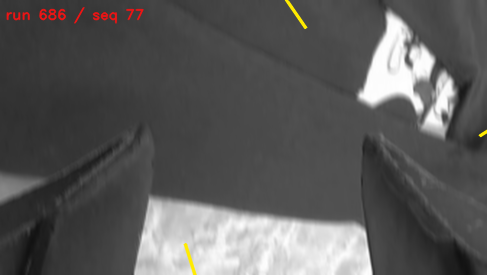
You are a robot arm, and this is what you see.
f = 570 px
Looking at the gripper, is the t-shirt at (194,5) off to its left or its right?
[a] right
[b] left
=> [b] left
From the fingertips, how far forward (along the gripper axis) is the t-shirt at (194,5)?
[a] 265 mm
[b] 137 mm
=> [b] 137 mm
